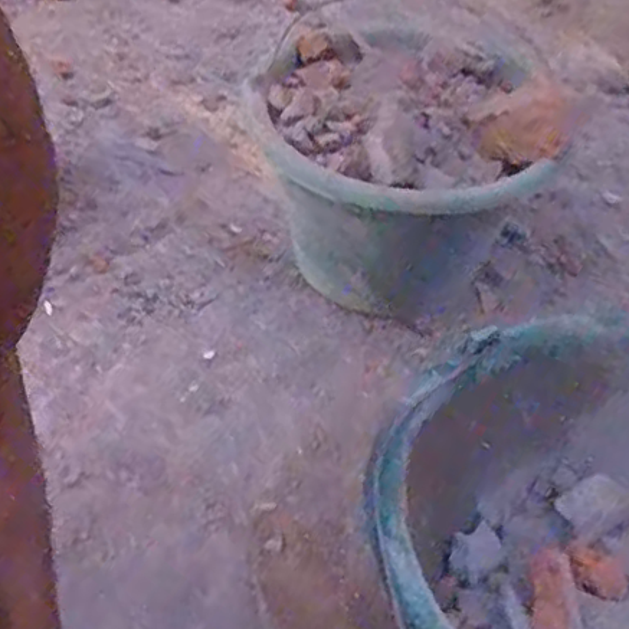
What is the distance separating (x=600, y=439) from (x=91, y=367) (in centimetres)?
38.9

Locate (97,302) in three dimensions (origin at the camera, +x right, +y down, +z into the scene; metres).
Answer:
(-0.187, -0.010, 0.696)

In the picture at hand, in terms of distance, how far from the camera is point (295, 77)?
65.1 cm

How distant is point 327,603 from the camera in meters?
0.51

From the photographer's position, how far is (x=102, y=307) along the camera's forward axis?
2.272 feet

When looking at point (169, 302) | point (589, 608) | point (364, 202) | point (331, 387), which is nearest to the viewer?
point (589, 608)

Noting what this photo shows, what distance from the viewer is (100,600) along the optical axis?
50.5 cm

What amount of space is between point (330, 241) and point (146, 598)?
30.5 centimetres

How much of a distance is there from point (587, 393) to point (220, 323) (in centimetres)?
31.6

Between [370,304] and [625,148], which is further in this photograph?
[625,148]

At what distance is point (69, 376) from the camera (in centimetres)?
65.1

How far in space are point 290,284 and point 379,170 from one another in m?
0.17

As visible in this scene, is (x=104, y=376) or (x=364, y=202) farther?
(x=104, y=376)

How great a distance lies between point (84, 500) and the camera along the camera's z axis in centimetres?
56.3

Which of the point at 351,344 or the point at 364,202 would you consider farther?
the point at 351,344

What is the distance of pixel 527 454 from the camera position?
0.50 m

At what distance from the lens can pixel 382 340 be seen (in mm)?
674

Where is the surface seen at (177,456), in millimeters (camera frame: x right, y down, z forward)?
(-101, 105, 593)

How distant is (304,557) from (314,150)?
0.935 ft

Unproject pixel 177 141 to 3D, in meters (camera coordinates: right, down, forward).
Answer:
(-0.149, -0.187, 0.896)

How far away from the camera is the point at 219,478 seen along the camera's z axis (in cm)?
58.3

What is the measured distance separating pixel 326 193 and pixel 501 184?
12.3 centimetres

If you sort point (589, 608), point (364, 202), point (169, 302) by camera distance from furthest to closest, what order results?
point (169, 302) → point (364, 202) → point (589, 608)
